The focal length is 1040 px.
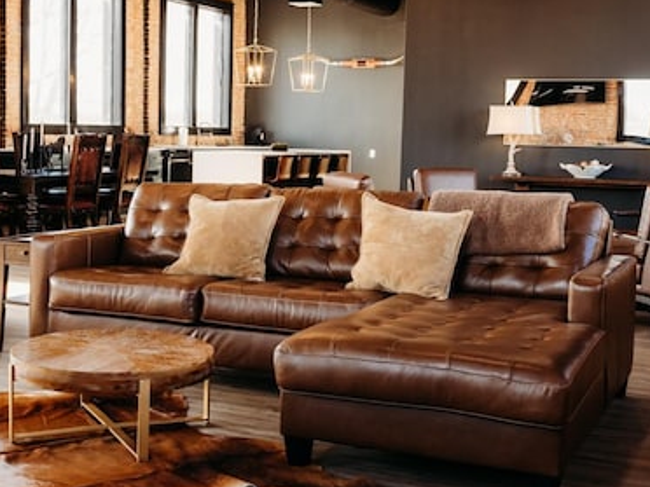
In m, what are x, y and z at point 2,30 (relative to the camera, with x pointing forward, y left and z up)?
(11.50, 3.63, 2.41)

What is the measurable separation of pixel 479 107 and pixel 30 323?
6.26m

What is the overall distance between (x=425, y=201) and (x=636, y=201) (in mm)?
5264

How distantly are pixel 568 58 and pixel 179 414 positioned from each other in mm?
6948

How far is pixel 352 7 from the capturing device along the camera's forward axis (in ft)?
52.6

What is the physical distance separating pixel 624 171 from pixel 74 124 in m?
6.63

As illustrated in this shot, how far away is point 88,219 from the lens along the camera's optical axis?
36.8 ft

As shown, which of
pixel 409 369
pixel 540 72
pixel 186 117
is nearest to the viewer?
pixel 409 369

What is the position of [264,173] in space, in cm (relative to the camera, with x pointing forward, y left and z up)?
(1182, 68, 79)

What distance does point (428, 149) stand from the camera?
34.7 ft

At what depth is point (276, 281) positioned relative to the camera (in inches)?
201

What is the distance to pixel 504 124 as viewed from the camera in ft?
32.4

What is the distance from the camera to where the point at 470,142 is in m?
10.4

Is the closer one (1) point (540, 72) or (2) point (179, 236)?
(2) point (179, 236)

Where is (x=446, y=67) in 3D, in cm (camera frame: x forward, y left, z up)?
(1045, -120, 175)

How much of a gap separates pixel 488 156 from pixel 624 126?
4.20ft

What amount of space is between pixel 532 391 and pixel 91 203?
7.39 metres

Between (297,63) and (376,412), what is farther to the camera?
(297,63)

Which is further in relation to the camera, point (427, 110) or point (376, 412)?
point (427, 110)

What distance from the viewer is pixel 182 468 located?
11.7 feet

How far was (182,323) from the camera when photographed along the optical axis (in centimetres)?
482

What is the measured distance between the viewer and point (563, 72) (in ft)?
33.2

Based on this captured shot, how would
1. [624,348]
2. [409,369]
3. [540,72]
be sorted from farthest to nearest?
[540,72] → [624,348] → [409,369]
